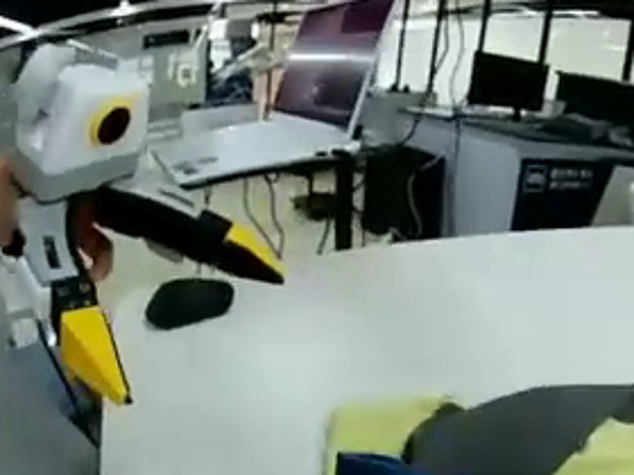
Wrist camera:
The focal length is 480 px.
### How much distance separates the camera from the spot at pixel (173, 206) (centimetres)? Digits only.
30.1

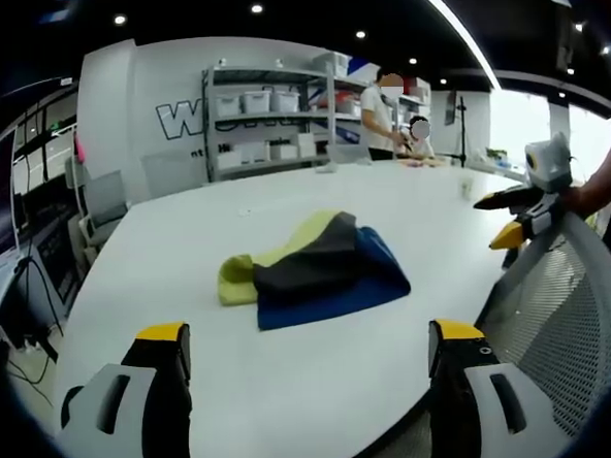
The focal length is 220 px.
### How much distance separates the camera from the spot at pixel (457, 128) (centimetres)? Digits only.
389.0

